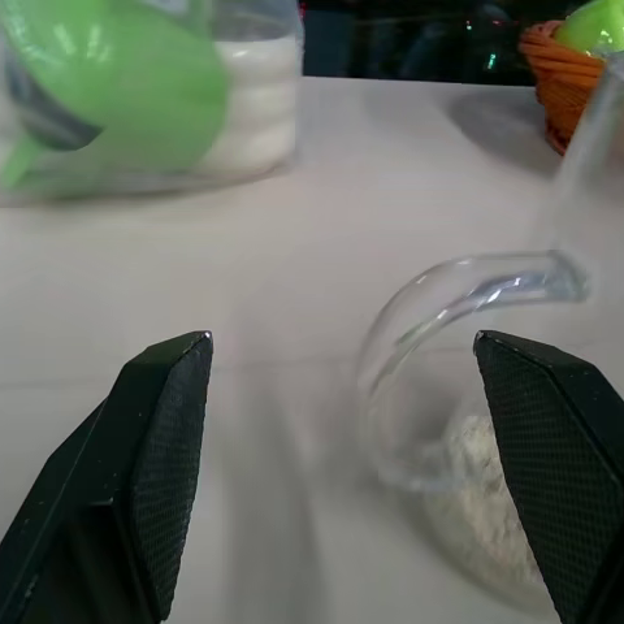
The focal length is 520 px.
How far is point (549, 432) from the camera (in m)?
0.073
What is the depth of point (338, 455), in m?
0.160
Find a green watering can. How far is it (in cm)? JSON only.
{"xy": [120, 81], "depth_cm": 19.3}
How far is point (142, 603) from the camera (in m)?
0.065
